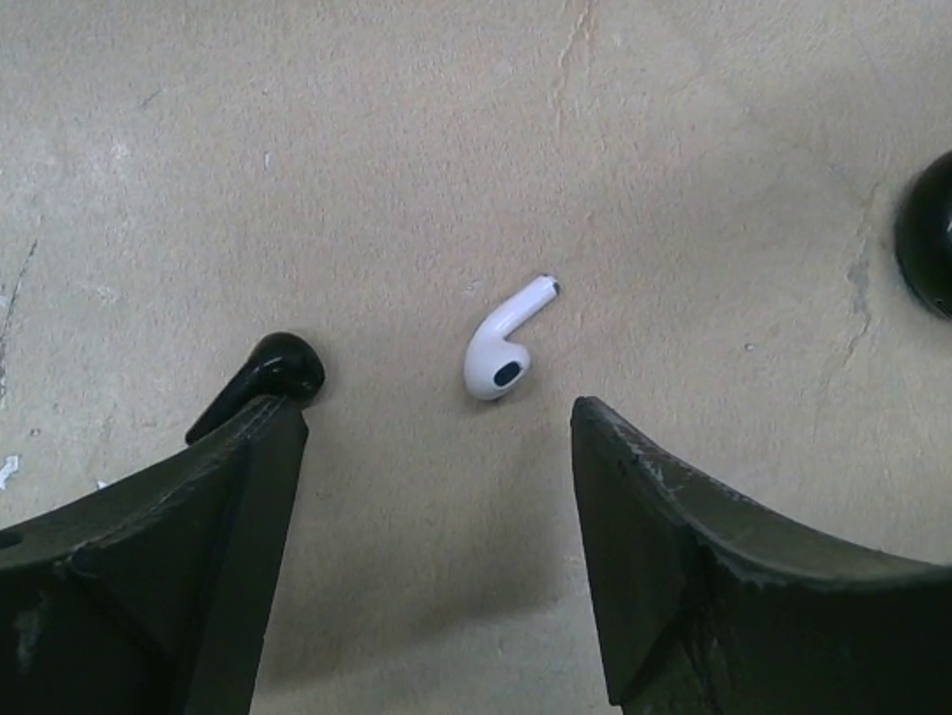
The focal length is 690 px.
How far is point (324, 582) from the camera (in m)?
0.152
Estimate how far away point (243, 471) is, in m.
0.109
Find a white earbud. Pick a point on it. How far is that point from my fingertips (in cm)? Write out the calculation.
Where the fingertips would meet: at (430, 414), depth ≈ 14.8 cm
White earbud: at (497, 363), depth ≈ 14.8 cm
Forward = object depth - fingertip depth = 14.8 - 14.8 = 0.0 cm
Right of the fingertips ≈ 1.4 cm
Down from the fingertips ≈ -1.1 cm
Total distance = √(forward² + right² + down²) = √(0.0² + 1.4² + (-1.1)²) = 1.8 cm
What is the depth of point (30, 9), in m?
0.151
